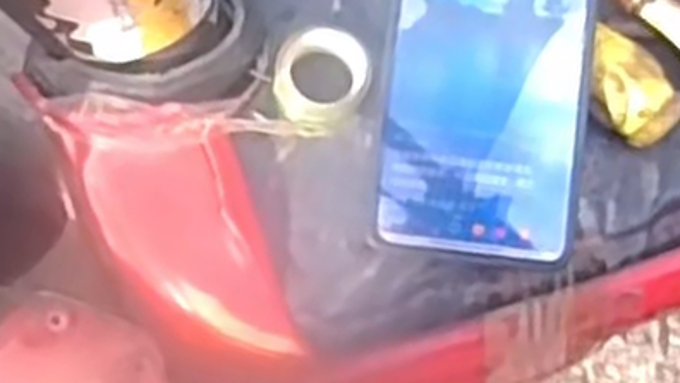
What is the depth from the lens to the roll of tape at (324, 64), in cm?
46.6
